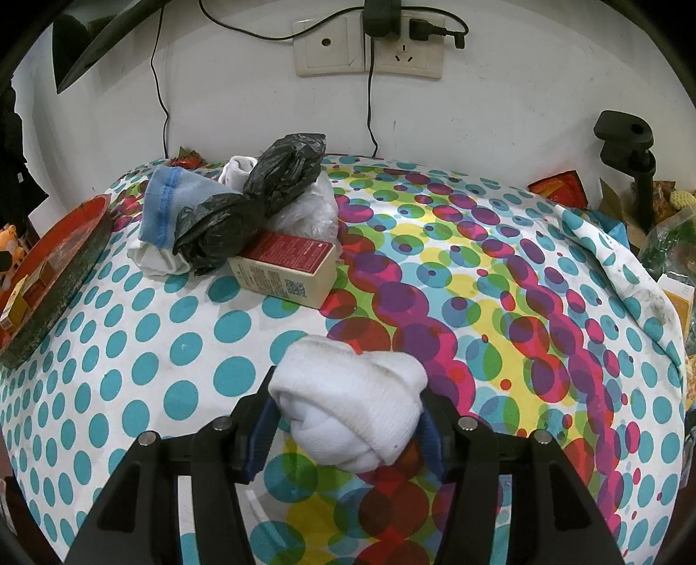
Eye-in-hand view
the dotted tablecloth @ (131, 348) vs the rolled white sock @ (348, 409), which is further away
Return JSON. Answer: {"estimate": "dotted tablecloth"}
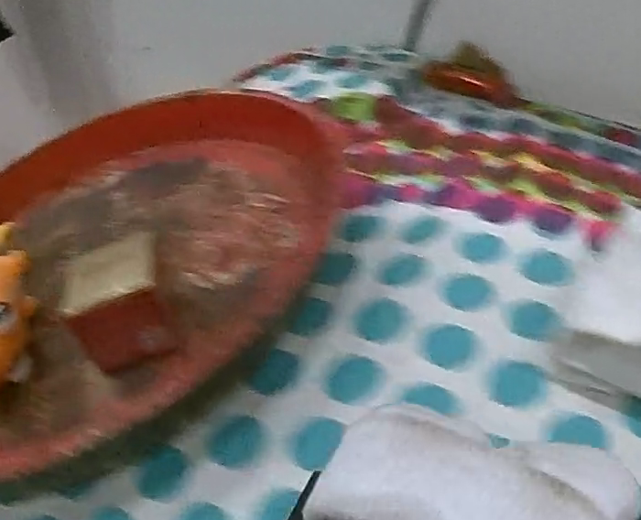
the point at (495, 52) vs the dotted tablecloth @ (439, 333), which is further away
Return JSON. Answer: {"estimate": "point at (495, 52)"}
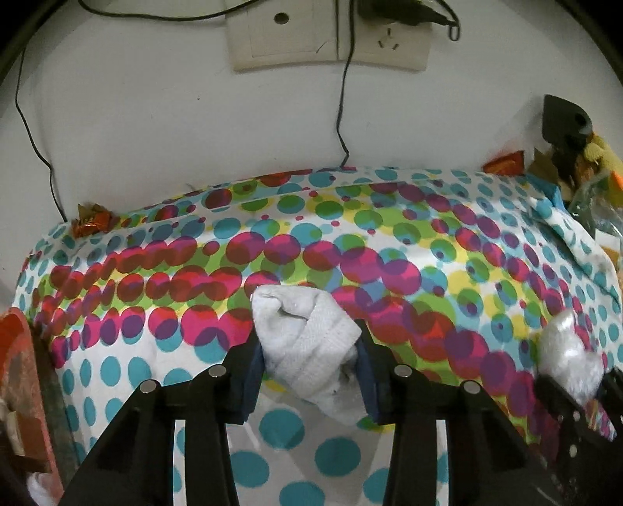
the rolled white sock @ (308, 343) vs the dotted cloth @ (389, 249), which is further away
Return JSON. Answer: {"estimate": "dotted cloth"}
